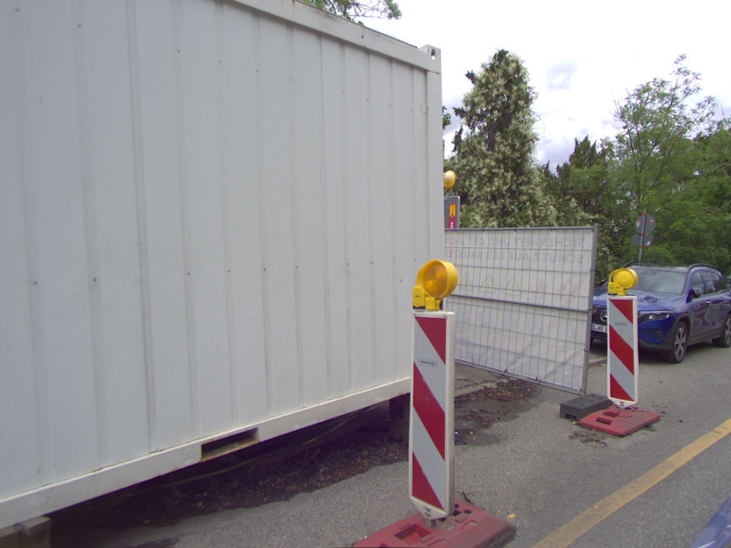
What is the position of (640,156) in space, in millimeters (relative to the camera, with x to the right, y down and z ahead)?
(11590, -4735, 18524)

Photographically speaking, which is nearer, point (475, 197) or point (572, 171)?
point (475, 197)

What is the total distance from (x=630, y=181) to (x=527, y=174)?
615 cm

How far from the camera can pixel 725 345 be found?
910cm

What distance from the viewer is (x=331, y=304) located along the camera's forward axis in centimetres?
324

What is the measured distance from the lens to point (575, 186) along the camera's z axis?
20.7 meters

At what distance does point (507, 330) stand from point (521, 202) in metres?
9.89

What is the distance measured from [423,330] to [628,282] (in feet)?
18.6

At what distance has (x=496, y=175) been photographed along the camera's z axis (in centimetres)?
1480

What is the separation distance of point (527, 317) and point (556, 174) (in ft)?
65.4

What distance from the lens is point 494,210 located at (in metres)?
14.6

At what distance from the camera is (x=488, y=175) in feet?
49.1

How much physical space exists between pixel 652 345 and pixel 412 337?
13.2 feet

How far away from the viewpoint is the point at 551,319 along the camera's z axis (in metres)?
5.25

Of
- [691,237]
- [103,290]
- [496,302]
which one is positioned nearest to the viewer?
[103,290]

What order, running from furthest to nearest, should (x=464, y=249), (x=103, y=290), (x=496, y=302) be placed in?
(x=464, y=249), (x=496, y=302), (x=103, y=290)

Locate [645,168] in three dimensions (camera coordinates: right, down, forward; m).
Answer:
(11.31, -4.07, 17.74)

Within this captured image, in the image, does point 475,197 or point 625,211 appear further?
point 625,211

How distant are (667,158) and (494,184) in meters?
8.41

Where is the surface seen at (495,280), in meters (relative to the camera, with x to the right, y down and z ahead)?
(1.72, 0.08, 5.86)

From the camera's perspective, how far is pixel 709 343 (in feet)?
30.3

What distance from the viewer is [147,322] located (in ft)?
8.17

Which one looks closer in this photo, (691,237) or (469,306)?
(469,306)
